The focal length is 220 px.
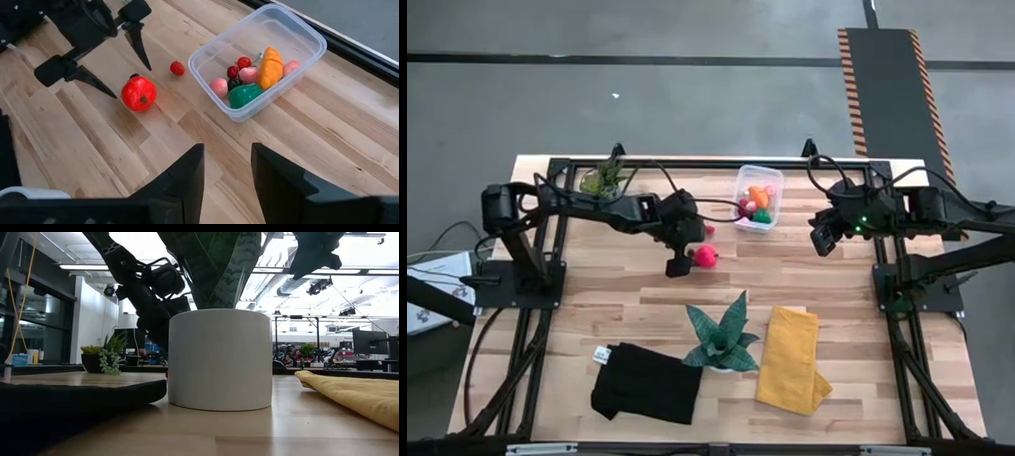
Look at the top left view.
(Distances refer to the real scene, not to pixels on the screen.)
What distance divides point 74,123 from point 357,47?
526mm

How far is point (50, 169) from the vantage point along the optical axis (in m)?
0.404

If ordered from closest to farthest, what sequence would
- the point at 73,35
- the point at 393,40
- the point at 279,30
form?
the point at 73,35 < the point at 279,30 < the point at 393,40

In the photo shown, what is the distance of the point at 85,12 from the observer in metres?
0.294

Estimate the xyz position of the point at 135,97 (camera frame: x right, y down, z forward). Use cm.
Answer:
(-10.6, -2.3, 37.3)

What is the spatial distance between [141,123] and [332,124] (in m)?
0.318

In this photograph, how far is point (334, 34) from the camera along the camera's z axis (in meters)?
0.372

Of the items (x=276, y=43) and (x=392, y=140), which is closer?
(x=392, y=140)

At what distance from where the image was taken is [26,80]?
50.6cm

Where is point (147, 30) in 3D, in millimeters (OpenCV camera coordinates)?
(-113, -179, 489)

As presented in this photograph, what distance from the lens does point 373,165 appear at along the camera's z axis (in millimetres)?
298

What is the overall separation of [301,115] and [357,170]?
0.355ft

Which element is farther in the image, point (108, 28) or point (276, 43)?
point (276, 43)

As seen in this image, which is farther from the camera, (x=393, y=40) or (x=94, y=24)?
(x=393, y=40)

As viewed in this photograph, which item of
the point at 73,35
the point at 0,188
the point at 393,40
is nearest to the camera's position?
the point at 73,35

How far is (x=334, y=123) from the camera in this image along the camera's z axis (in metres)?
0.330

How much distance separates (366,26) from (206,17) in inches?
59.29

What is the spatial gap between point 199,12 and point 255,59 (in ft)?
0.577

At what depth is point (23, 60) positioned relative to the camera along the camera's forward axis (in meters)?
0.535

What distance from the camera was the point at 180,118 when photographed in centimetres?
38.9

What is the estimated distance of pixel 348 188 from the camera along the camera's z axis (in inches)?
11.58

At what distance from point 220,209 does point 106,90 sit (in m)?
0.268

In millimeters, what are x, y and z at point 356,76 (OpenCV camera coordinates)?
(260, -58, 351)
